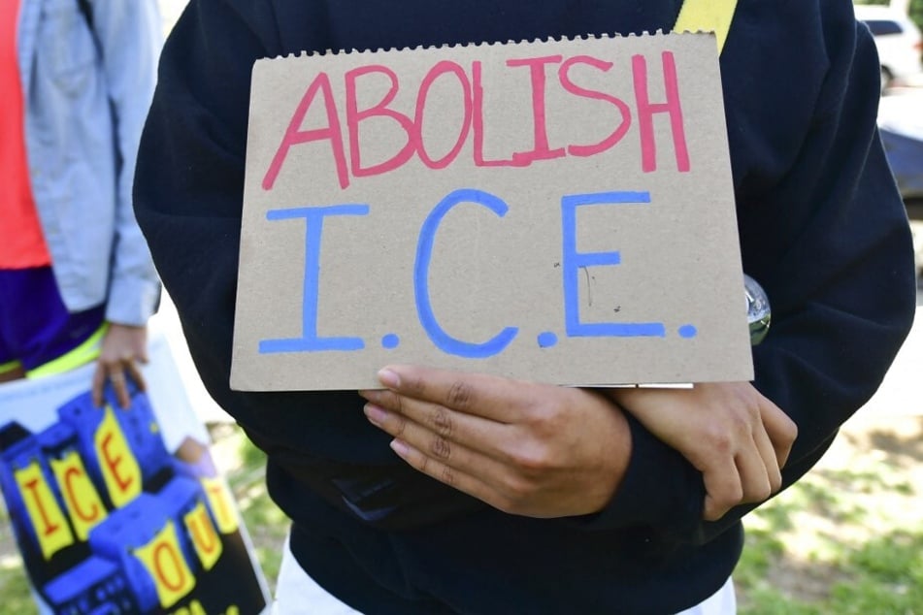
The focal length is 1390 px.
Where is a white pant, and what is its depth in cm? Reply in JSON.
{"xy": [327, 604], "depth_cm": 101.5}
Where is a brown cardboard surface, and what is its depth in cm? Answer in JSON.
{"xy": [491, 215], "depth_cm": 83.8}
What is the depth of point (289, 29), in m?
0.912
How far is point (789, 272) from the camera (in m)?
0.934
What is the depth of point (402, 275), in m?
0.838
